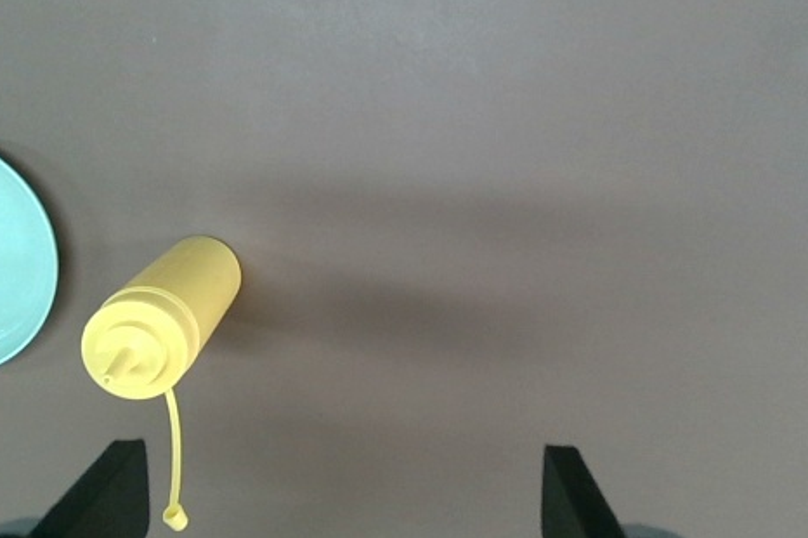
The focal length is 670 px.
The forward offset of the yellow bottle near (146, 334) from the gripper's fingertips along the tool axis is 21.6 cm.
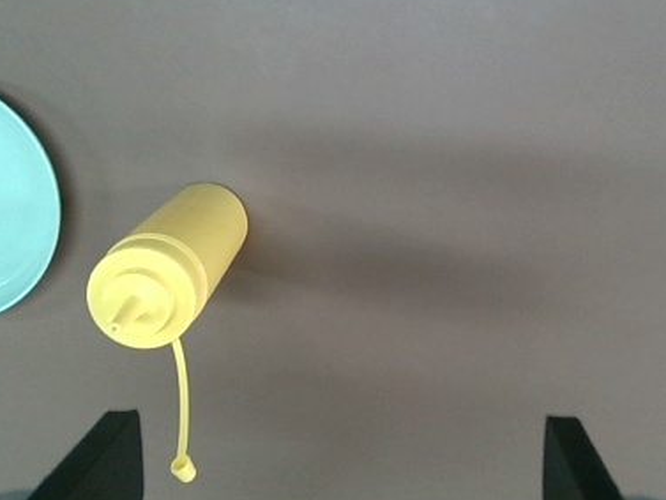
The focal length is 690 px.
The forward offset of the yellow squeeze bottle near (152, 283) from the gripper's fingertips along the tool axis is 21.5 cm.
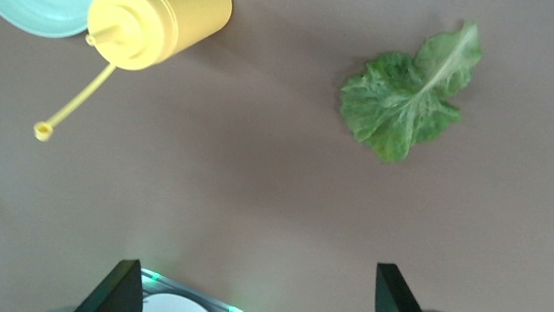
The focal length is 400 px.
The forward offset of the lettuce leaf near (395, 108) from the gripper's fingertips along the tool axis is 27.4 cm.
